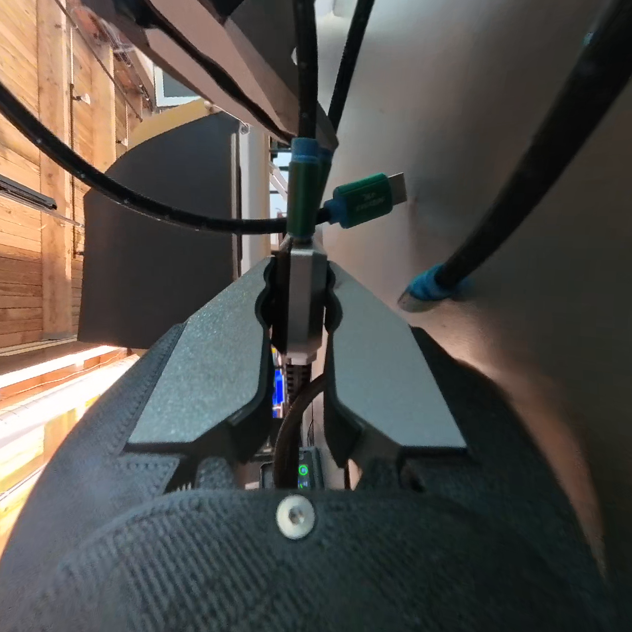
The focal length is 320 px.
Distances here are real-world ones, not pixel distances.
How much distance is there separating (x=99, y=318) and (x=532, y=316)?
1.947 feet

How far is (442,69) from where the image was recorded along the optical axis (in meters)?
0.123

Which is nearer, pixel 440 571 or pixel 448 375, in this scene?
pixel 440 571

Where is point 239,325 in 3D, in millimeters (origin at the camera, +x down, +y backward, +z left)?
(2, -93, 23)

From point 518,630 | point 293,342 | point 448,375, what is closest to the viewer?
point 518,630

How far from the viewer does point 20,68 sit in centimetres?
317.3

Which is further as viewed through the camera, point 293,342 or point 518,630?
point 293,342

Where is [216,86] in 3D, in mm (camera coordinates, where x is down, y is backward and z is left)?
(-110, -142, 48)

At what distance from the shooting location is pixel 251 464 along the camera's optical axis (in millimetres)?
820

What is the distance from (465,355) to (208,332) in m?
0.091

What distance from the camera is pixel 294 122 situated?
0.134m

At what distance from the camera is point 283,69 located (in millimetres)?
118

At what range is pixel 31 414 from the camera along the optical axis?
2437mm

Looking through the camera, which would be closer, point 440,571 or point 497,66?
point 440,571

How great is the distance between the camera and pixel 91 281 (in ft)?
1.800

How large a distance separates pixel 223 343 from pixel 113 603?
0.053 m

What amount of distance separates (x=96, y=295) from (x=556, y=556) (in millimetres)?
632

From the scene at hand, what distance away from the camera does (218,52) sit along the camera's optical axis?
4.60 inches

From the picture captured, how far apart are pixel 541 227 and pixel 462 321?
44 mm

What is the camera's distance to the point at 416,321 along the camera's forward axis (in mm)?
158

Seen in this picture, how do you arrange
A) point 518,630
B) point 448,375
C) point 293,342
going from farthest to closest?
point 293,342, point 448,375, point 518,630

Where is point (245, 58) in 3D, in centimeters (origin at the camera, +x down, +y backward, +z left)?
(-9.8, -11.3, 2.7)

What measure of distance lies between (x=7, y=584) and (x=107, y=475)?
0.055 feet
